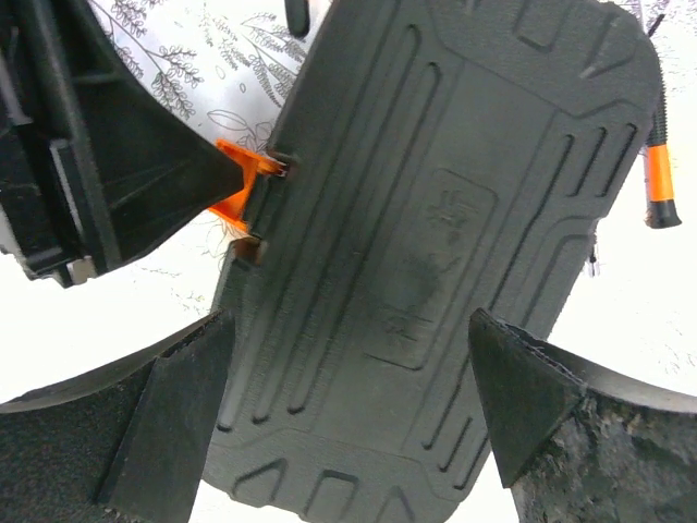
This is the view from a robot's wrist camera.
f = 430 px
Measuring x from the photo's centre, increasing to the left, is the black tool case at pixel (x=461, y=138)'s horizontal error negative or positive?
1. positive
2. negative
2

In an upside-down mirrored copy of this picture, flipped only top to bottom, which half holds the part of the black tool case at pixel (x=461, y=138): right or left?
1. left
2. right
2

